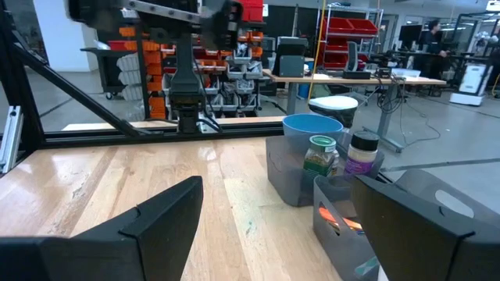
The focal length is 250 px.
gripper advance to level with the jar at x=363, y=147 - 30.8 cm.
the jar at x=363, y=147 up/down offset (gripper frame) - Down by 10.6 cm.
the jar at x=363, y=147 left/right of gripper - Right.
